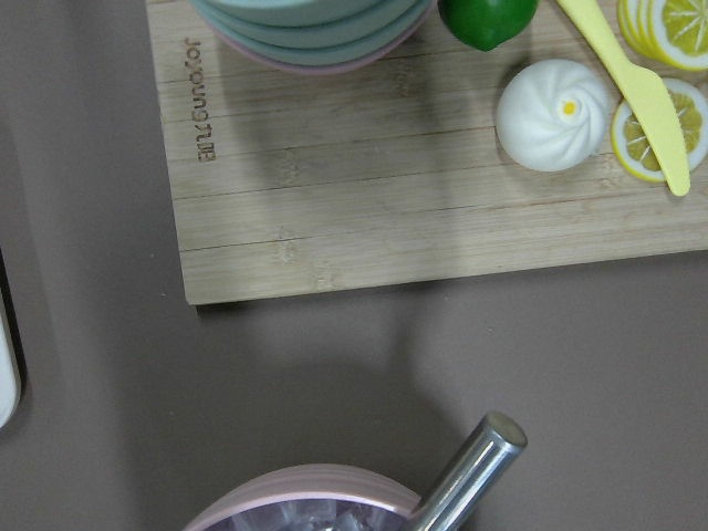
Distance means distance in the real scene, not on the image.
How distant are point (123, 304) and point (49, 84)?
14.3 centimetres

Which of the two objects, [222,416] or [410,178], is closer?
[410,178]

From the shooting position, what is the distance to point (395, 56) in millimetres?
298

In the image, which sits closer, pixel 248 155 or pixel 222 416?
pixel 248 155

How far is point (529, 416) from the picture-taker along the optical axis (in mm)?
333

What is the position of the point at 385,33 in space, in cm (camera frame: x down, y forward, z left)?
(-10.0, 22.1, -1.3)

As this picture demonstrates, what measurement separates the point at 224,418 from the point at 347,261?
0.435 ft

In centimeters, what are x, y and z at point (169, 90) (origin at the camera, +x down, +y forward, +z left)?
(-10.2, 29.9, 10.9)

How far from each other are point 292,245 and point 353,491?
0.462 ft

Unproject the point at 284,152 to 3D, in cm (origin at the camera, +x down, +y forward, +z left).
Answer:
(-6.6, 30.3, 4.2)

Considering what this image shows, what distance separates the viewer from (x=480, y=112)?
301 millimetres

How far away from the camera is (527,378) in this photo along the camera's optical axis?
33.0 cm

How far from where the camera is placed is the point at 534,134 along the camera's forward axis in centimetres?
27.2

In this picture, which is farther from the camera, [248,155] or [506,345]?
[506,345]

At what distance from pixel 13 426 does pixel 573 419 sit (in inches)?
14.38

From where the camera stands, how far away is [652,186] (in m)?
0.307

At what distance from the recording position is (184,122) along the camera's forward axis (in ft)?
0.987

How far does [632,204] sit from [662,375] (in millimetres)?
116

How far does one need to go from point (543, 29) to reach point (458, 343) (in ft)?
0.641

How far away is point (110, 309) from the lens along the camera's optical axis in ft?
1.071

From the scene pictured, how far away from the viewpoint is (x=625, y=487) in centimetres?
33.6
